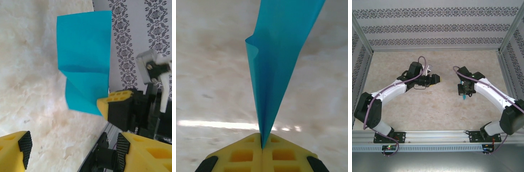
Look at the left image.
(1) Before I go further, how long is the sheet at pixel (84, 54), in mm? Just the number.
Solution: 182
(2) Looking at the picture, what's the actual width of the sheet at pixel (84, 54), in mm? Just the number.
Solution: 95
